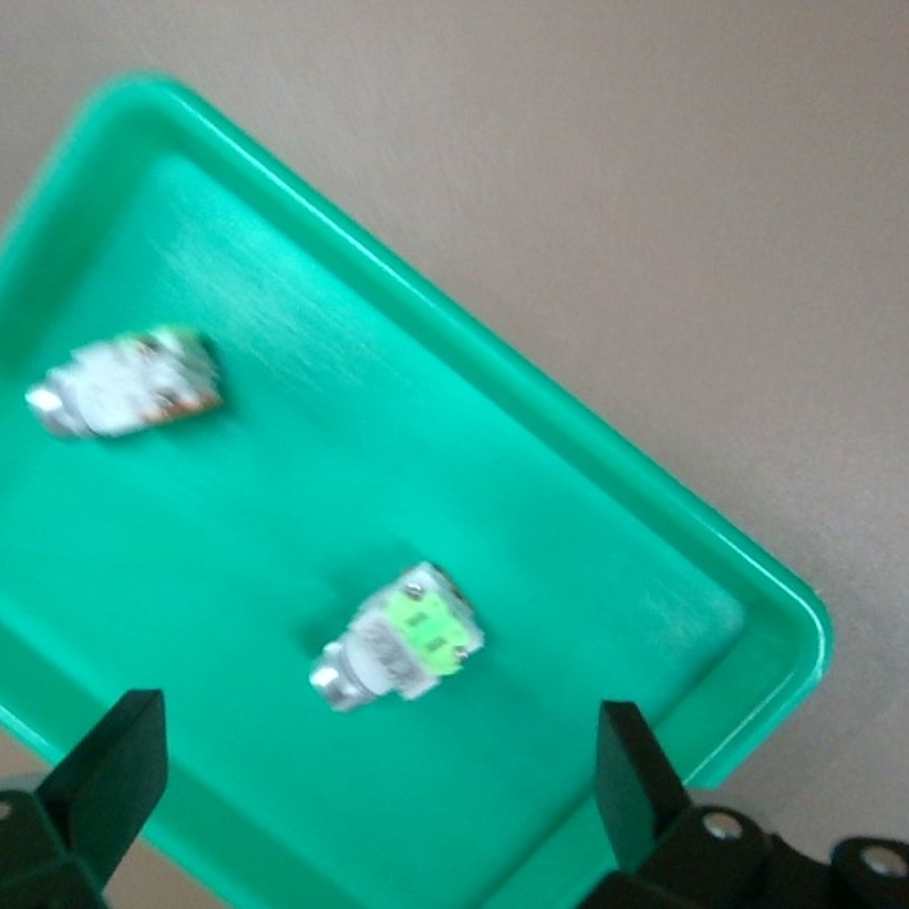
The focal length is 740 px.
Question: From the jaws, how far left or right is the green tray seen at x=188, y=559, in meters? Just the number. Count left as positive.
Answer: 0.090

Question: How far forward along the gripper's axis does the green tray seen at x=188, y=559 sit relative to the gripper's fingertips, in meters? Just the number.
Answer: 0.144

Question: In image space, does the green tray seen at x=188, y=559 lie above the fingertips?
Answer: yes

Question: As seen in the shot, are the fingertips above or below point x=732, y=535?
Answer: below

